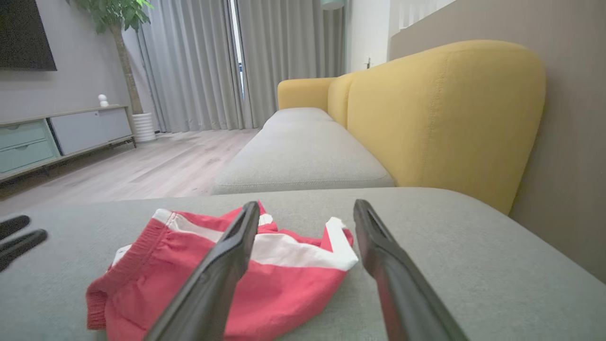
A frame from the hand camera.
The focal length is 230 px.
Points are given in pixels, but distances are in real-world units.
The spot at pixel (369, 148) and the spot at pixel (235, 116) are 3.18 m apart.
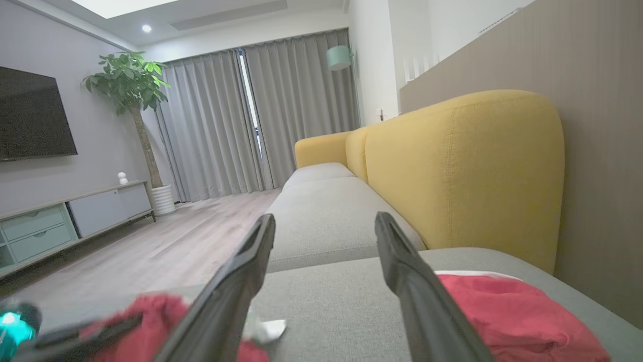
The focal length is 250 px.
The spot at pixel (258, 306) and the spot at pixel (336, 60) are 3.23 m apart.
